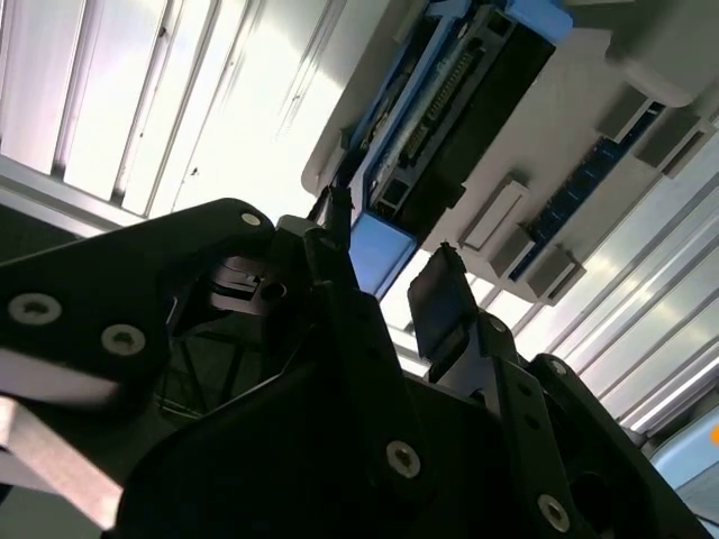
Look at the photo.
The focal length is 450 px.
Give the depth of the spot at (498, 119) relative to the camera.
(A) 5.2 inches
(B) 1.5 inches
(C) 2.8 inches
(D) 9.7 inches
A
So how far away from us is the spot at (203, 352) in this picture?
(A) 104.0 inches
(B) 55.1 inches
B
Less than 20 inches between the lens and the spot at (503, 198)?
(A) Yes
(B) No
A
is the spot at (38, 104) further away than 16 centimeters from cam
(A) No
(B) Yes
B
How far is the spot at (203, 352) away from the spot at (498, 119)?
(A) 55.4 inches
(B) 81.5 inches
A
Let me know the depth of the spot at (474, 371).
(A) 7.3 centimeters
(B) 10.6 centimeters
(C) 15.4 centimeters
B
